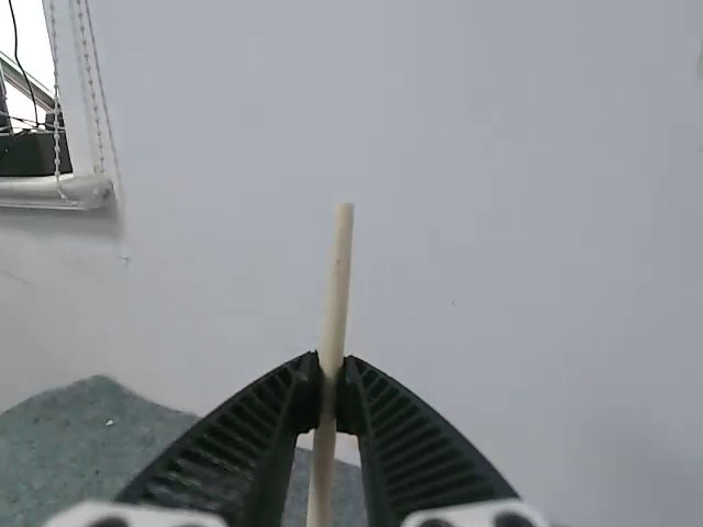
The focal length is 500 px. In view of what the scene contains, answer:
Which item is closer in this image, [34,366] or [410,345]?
[410,345]

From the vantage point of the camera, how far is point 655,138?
0.30 meters

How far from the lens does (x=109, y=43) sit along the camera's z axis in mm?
495

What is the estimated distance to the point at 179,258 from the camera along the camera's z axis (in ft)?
1.75

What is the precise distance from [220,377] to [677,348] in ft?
1.42

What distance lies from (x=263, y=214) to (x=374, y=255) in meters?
0.12

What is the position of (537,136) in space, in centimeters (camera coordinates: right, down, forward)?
(12.6, -8.0, 33.2)

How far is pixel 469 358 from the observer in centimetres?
40.6

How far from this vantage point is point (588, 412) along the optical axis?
370mm

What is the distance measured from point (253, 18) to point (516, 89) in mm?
222

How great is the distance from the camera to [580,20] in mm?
296

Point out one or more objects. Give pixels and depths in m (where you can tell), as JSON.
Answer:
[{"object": "pale wall", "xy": [494, 165], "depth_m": 0.350}, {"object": "window", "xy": [33, 110]}, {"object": "held chopstick", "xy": [342, 276]}]

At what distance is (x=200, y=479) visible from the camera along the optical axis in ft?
0.26

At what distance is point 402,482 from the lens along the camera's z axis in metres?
0.08

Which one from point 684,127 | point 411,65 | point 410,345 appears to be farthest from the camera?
point 410,345

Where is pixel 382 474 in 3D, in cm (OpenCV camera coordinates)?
(0.6, 3.7, 8.5)

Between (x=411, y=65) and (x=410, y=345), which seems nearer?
(x=411, y=65)

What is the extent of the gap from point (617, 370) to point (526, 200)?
13.6cm
